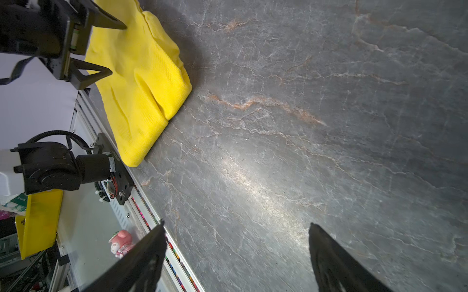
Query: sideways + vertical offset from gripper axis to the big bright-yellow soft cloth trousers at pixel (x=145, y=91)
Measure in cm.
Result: Move 16.1 centimetres to the left and 3.4 centimetres up.
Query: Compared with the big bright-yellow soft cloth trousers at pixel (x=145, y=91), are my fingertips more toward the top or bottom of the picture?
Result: The fingertips are nearer the bottom of the picture than the big bright-yellow soft cloth trousers at pixel (x=145, y=91).
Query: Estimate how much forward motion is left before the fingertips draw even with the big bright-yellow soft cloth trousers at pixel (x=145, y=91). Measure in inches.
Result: That'd be 9.2 inches.
